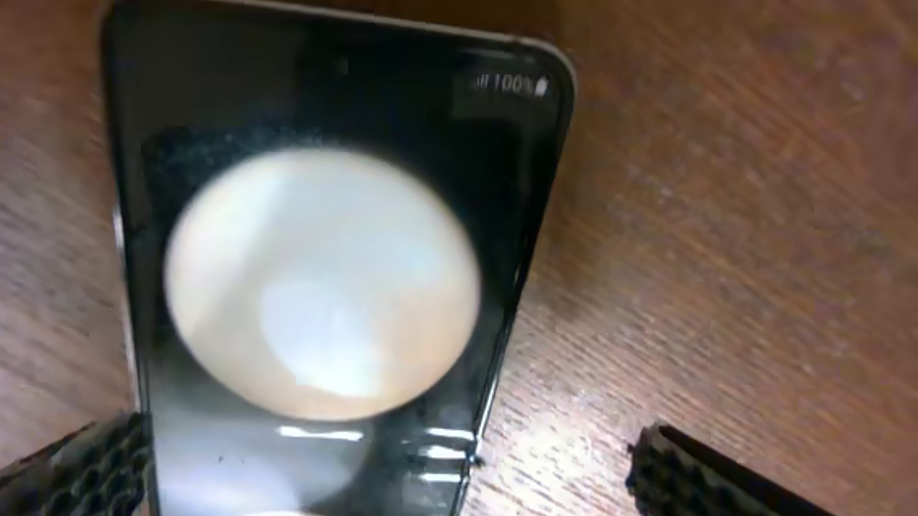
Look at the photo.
Query: how far left right up down to get on the phone near <368, 101>
Answer in centimetres.
Result: left 0.4 / up 5.9
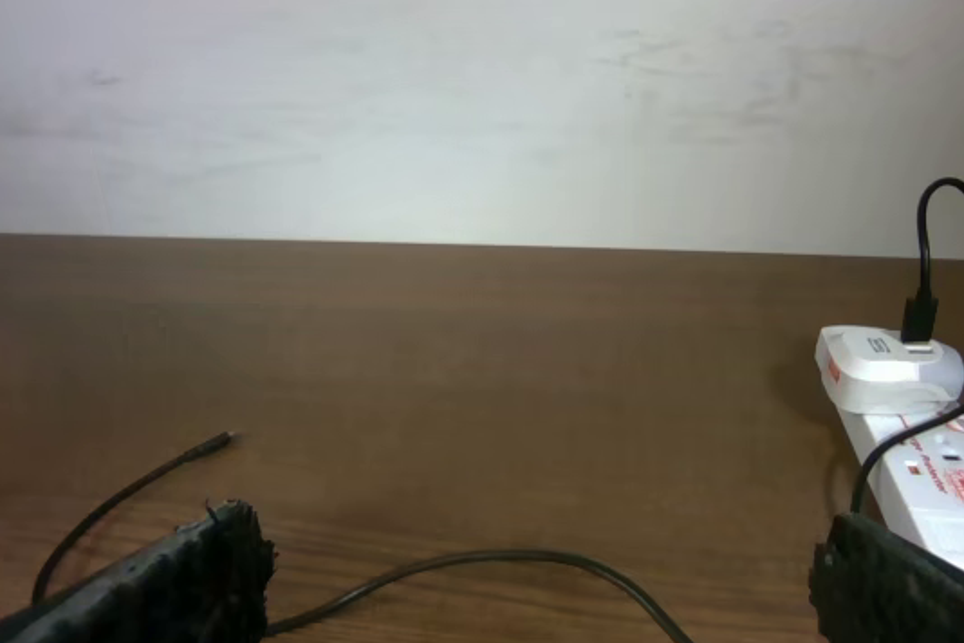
Query: how far left right up down to get on the charger near <515, 557>
Answer in centimetres.
Result: left 1.7 / down 15.7
